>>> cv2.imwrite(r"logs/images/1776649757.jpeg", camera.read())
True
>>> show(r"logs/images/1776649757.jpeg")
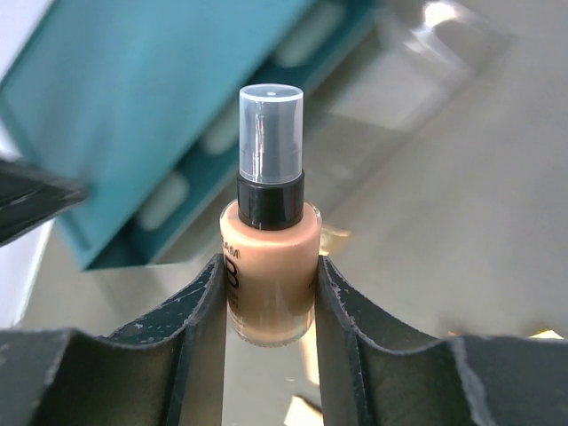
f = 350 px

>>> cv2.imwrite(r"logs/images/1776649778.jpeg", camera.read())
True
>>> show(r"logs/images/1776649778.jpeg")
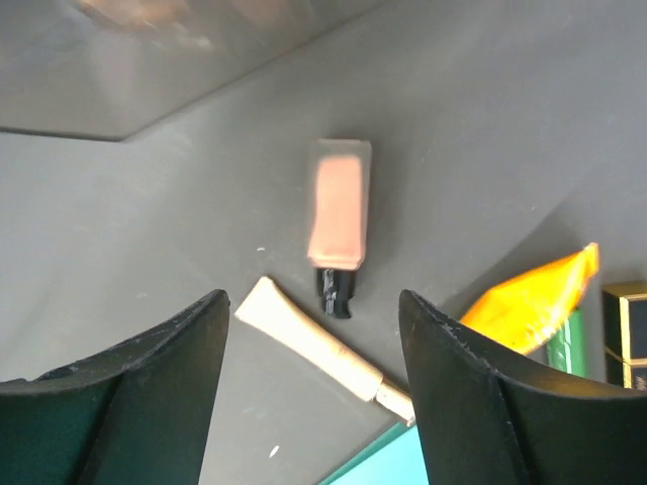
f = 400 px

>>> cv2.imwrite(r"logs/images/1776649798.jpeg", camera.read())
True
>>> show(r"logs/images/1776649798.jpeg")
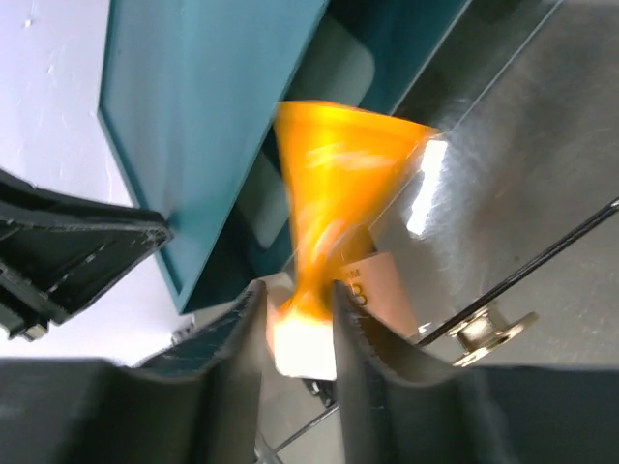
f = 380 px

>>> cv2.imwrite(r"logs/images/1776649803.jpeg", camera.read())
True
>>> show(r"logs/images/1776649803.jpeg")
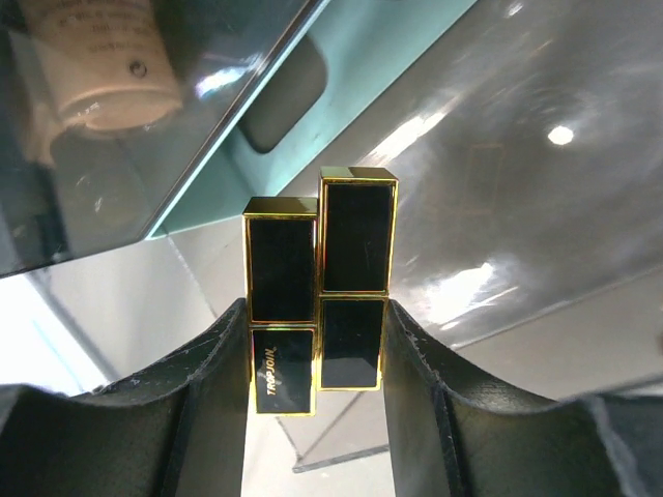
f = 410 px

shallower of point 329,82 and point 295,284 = point 295,284
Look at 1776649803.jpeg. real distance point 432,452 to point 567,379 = 134 millimetres
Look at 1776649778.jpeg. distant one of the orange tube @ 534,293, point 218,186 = point 218,186
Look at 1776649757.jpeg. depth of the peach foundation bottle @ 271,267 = 118 millimetres
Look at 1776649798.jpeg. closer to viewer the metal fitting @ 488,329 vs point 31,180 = the metal fitting @ 488,329
